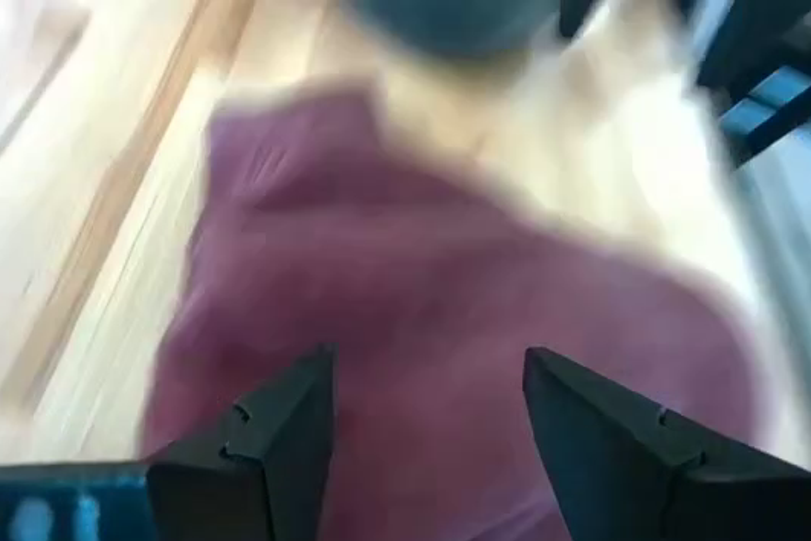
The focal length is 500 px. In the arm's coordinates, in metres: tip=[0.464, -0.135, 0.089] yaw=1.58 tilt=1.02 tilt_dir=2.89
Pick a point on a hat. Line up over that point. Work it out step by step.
Hat: at (434, 306)
Where the gripper would land: (359, 437)
Error right in the image ≈ 0.024 m
Error up in the image ≈ 0.050 m
Image right, in the arm's axes = (cos(yaw), sin(yaw)) = (cos(1.58), sin(1.58)) = (-0.009, 1.000)
Image up, in the arm's axes = (-sin(yaw), cos(yaw)) = (-1.000, -0.009)
Move = error right · image right + error up · image up = 0.024 · (-0.009, 1.000) + 0.050 · (-1.000, -0.009) = (-0.050, 0.024) m
Target = tip + move = (0.464, -0.135) + (-0.050, 0.024) = (0.414, -0.111) m
Distance to move = √((-0.050)² + 0.024²) = 0.055 m
Already lined up (within 0.02 m)? 0.055 ≥ 0.02, so no
